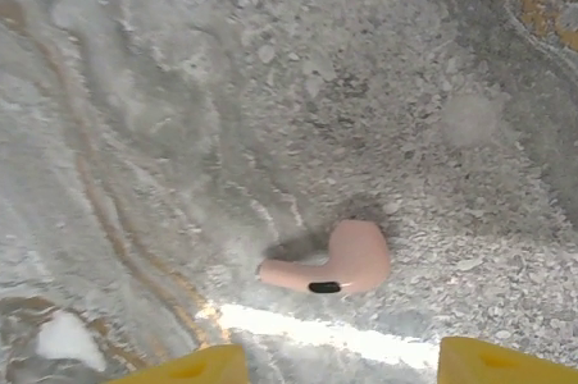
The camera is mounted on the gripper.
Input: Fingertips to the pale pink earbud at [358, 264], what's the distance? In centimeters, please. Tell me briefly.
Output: Something like 3 cm.
